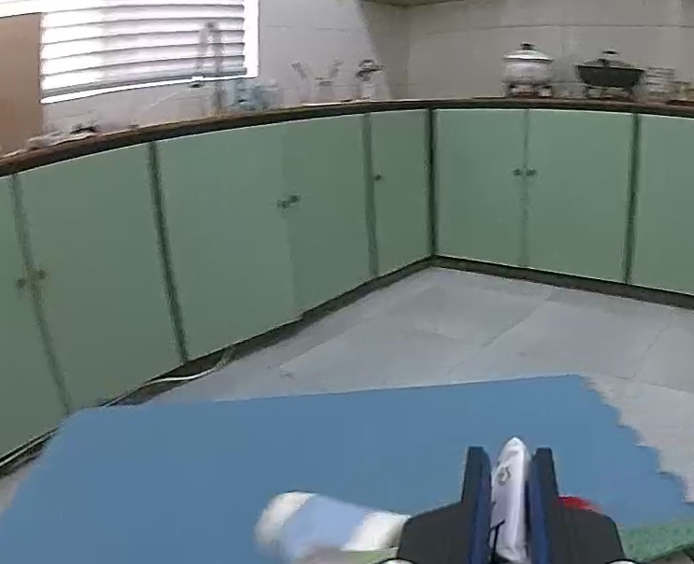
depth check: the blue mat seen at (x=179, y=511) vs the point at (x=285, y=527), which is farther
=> the blue mat seen at (x=179, y=511)
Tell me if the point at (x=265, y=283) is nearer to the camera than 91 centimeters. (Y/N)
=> N
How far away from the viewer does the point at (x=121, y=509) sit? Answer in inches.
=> ~16.3 inches
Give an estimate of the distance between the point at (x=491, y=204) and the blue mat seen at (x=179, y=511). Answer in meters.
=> ~2.209 meters
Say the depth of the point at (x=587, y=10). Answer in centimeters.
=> ~237.6 centimeters
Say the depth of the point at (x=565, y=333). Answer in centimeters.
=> ~182.4 centimeters
